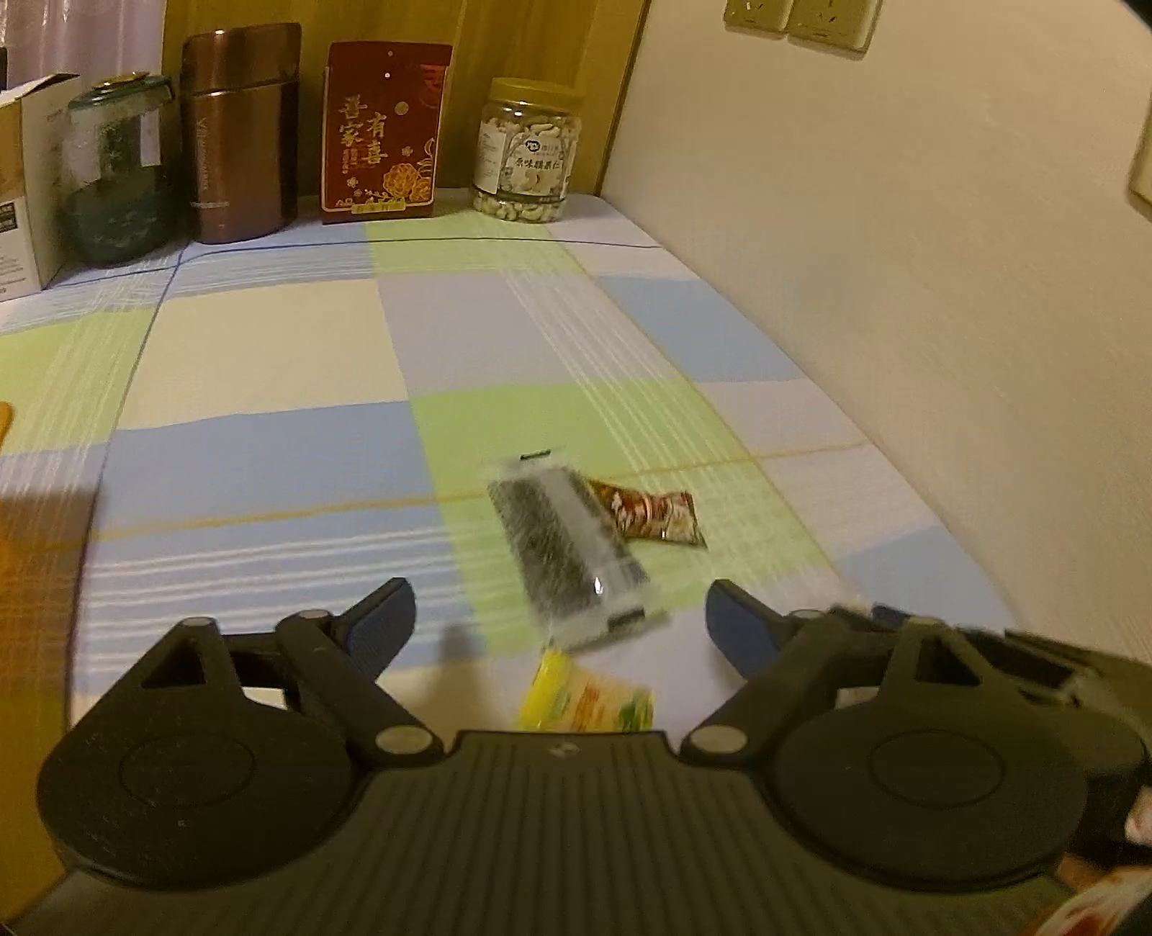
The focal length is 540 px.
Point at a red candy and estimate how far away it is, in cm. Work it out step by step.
Pixel: (651, 514)
Edges: (642, 540), (648, 493)
Size in the image = sqrt((648 - 642)^2 + (540 - 493)^2) = 47 px
True size: about 2.1 cm
Depth = focal length * true size / size in the image = 540 * 2.1 / 47 = 24.1 cm
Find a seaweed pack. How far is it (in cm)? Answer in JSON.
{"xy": [569, 554], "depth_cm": 19.8}
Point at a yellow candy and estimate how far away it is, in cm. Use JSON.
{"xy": [586, 700], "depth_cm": 16.8}
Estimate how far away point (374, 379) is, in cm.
28.2
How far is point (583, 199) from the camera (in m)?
0.585
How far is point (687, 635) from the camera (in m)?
0.204
